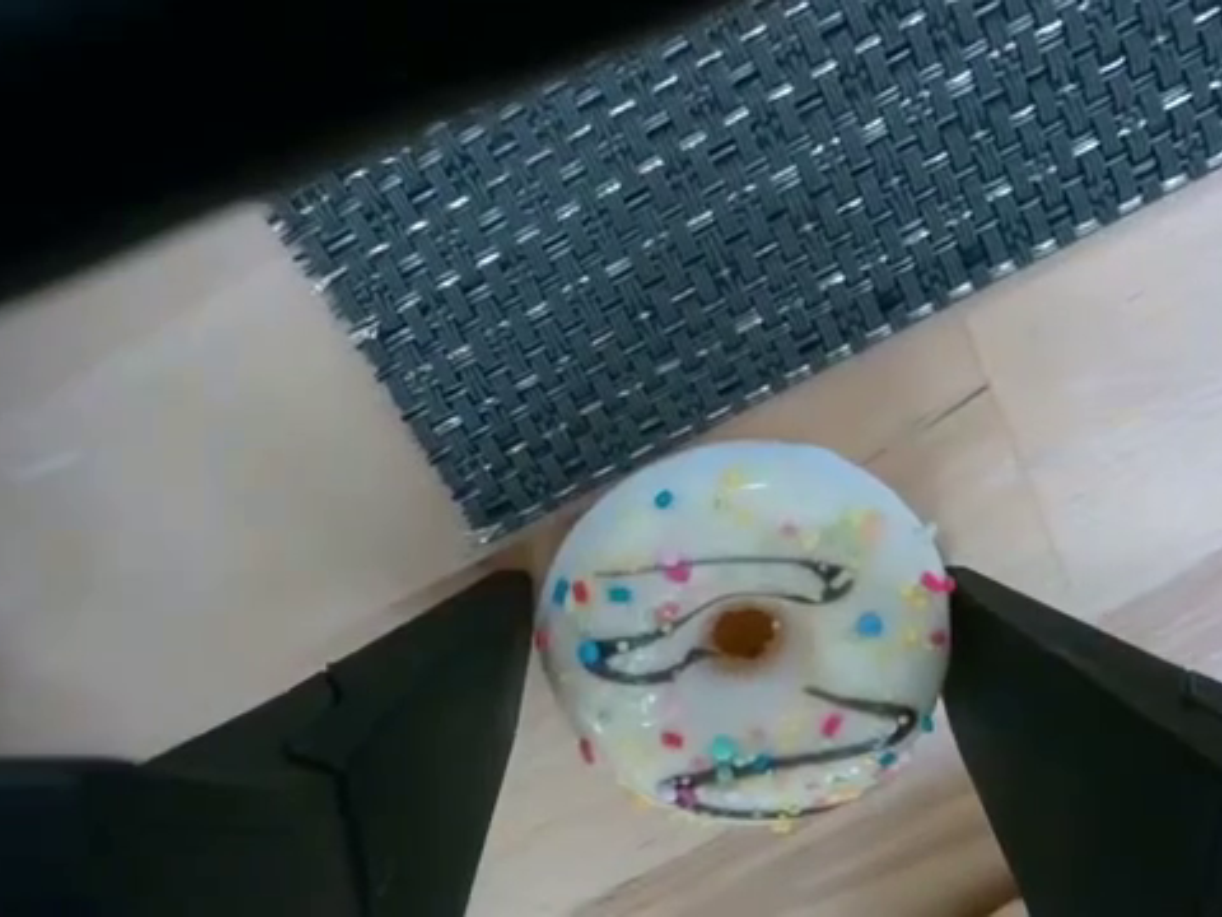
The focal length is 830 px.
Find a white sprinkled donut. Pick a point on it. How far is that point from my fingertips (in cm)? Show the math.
Where the fingertips would meet: pixel (733, 610), depth ≈ 11.0 cm
White sprinkled donut: pixel (747, 666), depth ≈ 9.1 cm
Ahead = object depth − fingertip depth = 9.1 − 11.0 = -1.9 cm
Right of the fingertips ≈ 0.0 cm
Down from the fingertips ≈ 0.3 cm
Straight-line distance = √(ahead² + right² + down²) = √((-1.9)² + 0.0² + 0.3²) = 1.9 cm
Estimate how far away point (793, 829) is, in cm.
12.5
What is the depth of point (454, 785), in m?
0.080
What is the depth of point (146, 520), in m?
0.104
